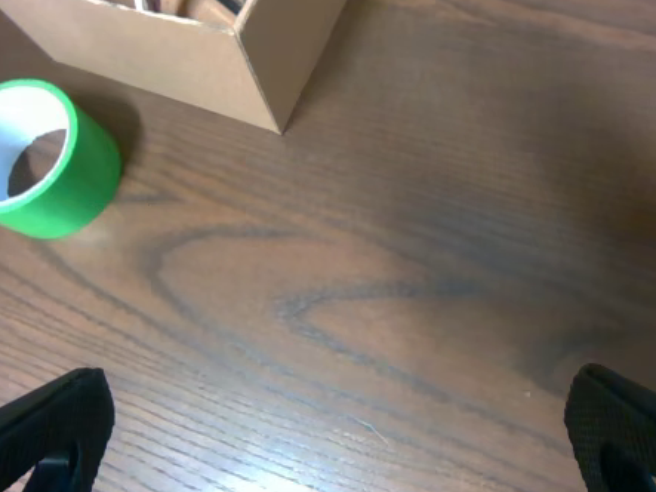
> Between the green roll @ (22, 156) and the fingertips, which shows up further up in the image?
the green roll @ (22, 156)
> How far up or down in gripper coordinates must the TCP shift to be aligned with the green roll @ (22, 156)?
down: 2.2cm
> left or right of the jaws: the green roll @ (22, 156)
left
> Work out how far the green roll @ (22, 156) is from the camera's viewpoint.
33.3cm
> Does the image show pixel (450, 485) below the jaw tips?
yes
